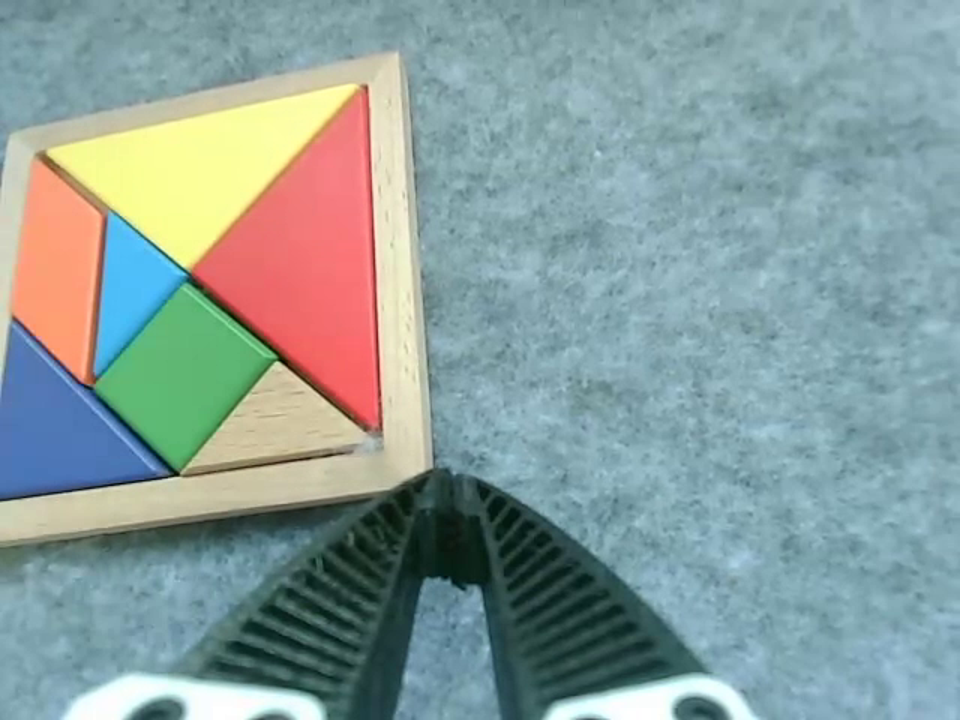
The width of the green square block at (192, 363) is 33 mm.
